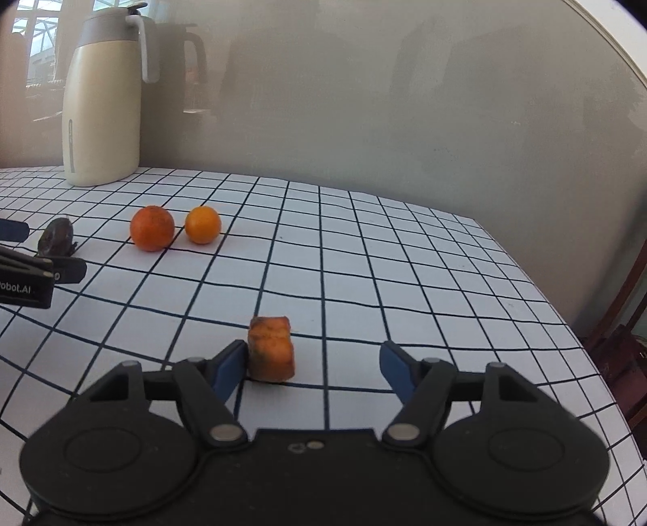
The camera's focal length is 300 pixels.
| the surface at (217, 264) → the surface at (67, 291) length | 13.3 centimeters |
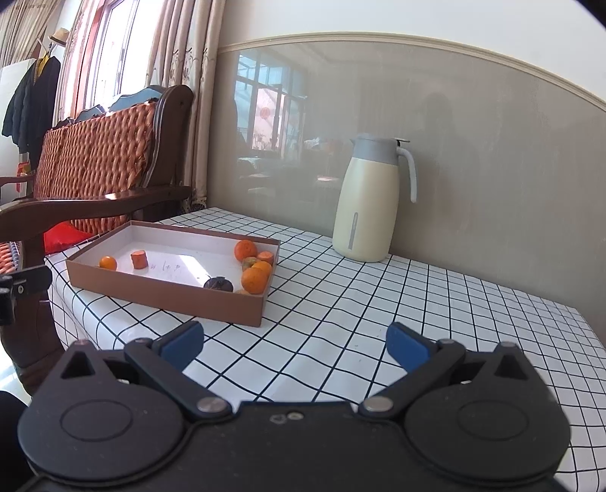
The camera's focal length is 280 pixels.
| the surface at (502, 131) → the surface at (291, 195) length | 59.6 centimeters |
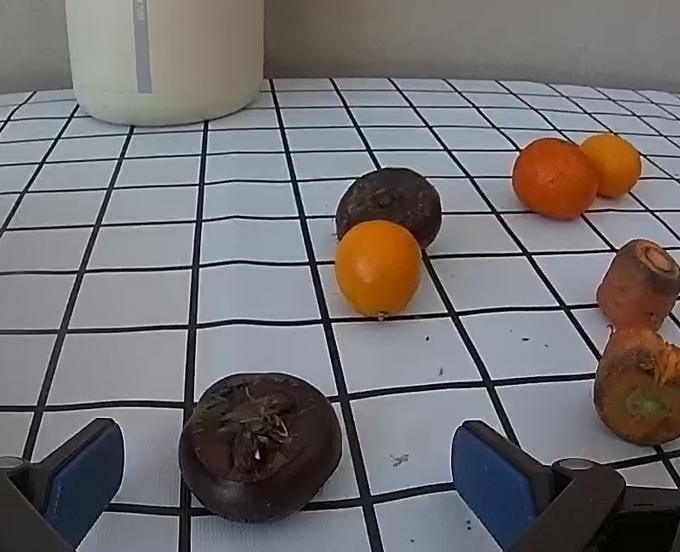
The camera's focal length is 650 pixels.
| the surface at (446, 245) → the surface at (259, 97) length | 22.7 centimeters |
